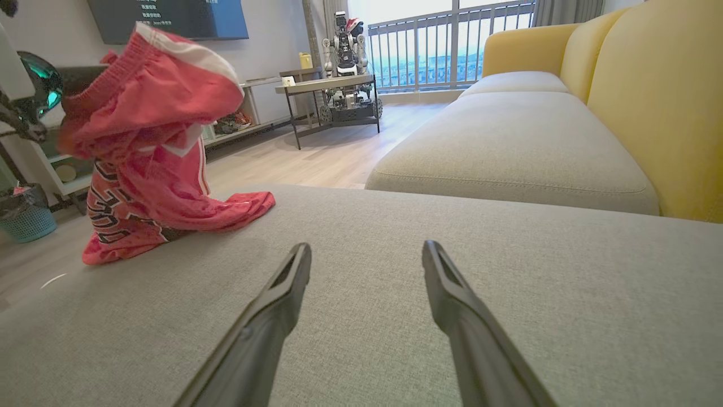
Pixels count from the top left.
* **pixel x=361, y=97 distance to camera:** 3.1 meters
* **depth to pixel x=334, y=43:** 2.7 meters
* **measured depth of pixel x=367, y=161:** 1.8 meters
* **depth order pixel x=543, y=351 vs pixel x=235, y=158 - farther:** Pixel x=235, y=158
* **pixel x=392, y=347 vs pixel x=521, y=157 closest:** Pixel x=392, y=347
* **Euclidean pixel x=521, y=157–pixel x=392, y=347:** 0.5 meters
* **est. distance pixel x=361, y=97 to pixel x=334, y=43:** 0.6 meters
